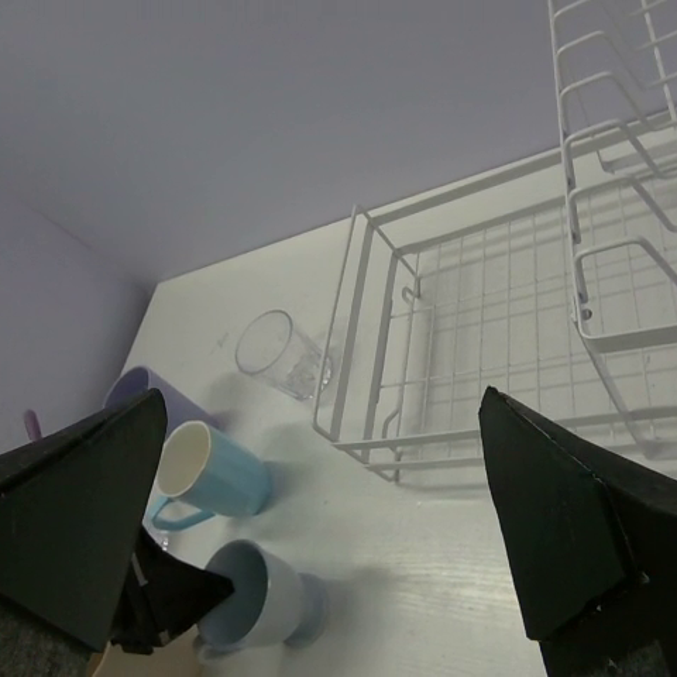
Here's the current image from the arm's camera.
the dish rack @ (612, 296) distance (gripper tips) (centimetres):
44.4
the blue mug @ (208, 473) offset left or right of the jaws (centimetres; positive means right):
-12.6
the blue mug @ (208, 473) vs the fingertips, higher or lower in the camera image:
lower
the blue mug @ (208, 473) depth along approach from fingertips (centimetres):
16.3
